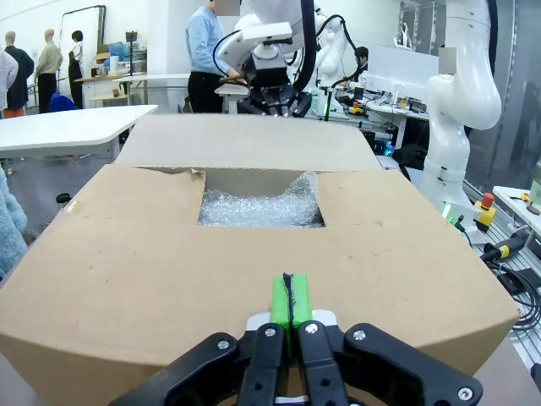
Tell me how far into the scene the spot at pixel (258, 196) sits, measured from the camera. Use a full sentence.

By my estimate, the spot at pixel (258, 196) is 360 mm from the camera.

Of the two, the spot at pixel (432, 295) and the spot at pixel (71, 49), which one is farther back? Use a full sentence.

When the spot at pixel (432, 295) and the spot at pixel (71, 49) are compared by camera distance, the farther is the spot at pixel (71, 49).

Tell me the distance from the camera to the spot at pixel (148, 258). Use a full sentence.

The spot at pixel (148, 258) is at a depth of 183 mm.

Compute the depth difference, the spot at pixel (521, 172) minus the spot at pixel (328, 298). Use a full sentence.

Seen from the camera, the spot at pixel (521, 172) lies further off than the spot at pixel (328, 298) by about 2056 mm.

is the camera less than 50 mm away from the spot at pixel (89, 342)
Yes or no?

no

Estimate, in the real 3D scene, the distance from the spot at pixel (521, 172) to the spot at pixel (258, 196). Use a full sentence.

In the real scene, the spot at pixel (521, 172) and the spot at pixel (258, 196) are separated by 3099 mm, point to point.

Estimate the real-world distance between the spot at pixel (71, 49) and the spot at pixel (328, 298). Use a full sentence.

distance from the spot at pixel (71, 49) to the spot at pixel (328, 298) is roughly 5026 mm

